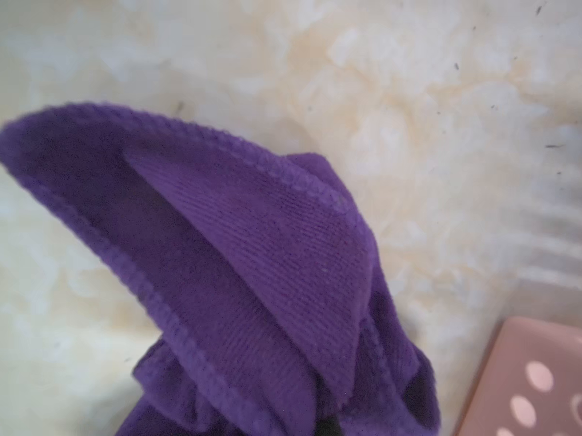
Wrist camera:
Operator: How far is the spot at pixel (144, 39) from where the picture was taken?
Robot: around 0.084 m
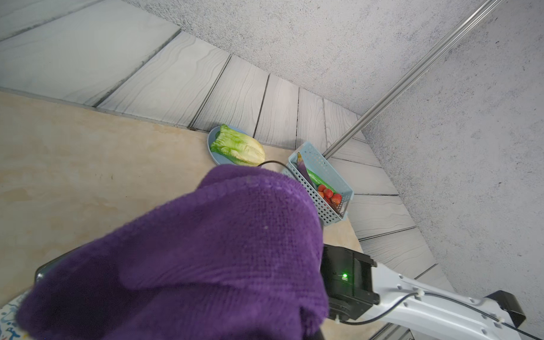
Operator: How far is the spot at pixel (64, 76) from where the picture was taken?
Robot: around 0.421 m
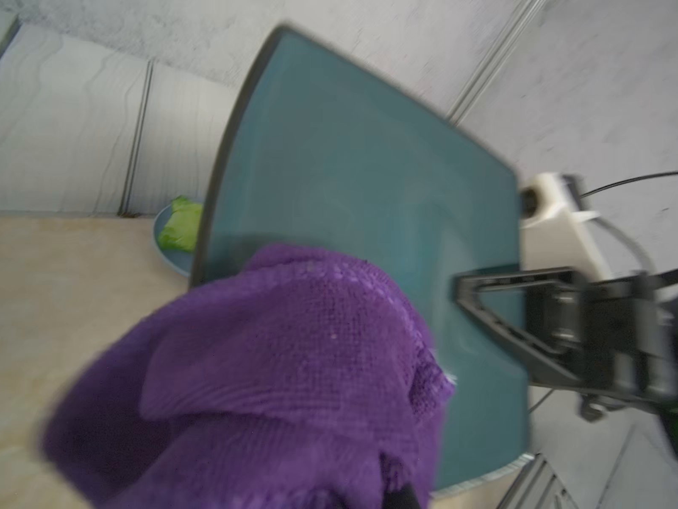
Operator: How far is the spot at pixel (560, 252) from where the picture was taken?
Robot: around 0.196 m
